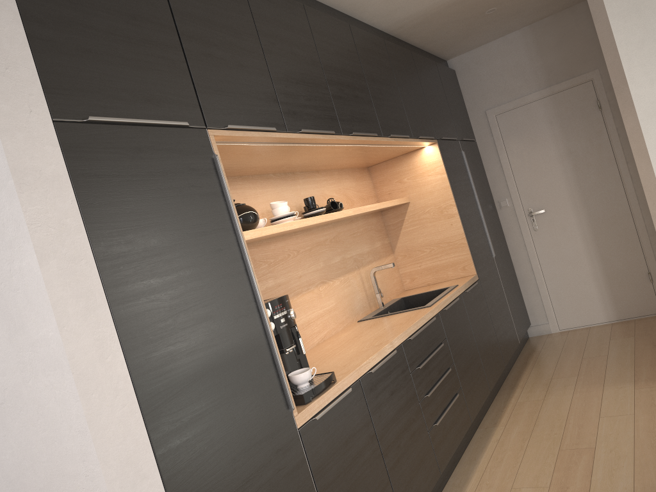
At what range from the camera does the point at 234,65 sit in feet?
7.23

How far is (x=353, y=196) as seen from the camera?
164 inches

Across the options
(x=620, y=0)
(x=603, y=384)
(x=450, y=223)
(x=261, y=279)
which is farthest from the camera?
(x=450, y=223)

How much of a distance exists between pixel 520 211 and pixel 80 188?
14.6 ft

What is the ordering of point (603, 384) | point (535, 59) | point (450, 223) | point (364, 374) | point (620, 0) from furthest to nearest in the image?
point (535, 59)
point (450, 223)
point (603, 384)
point (620, 0)
point (364, 374)

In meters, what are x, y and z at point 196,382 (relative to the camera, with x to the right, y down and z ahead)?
(-0.38, 0.39, 1.63)

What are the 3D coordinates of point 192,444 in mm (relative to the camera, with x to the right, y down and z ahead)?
(-373, 548, 1564)

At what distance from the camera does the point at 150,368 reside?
1511 mm

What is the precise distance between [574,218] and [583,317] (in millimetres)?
890

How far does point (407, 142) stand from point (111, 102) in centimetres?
241

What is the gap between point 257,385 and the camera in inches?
73.0

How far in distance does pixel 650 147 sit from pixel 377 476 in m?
2.45

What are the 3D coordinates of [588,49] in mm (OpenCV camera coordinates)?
(2178, -1647, 4751)

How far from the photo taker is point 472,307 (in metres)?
3.95

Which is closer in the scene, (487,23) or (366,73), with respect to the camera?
(366,73)

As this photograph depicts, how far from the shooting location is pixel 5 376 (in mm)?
1445

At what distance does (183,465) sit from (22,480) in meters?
0.41

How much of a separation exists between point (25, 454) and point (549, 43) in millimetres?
4911

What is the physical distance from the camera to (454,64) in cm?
529

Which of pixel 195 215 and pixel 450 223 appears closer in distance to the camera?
pixel 195 215

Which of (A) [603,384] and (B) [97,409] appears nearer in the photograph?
(B) [97,409]

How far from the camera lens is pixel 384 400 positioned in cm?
255

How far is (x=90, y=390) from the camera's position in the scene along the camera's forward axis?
1.34 metres
